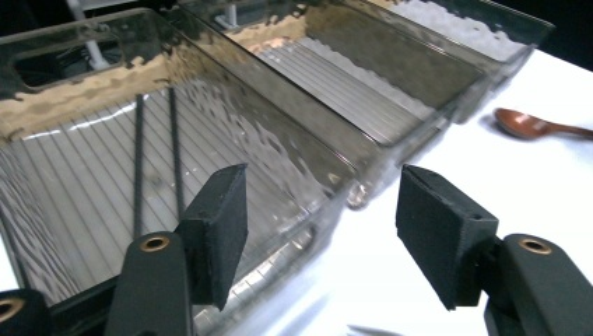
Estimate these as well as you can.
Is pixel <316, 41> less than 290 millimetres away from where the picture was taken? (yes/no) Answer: no
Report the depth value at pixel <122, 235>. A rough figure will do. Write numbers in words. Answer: two hundred fifteen millimetres
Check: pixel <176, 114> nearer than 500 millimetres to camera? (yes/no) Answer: yes
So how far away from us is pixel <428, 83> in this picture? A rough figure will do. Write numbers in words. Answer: three hundred twenty-two millimetres
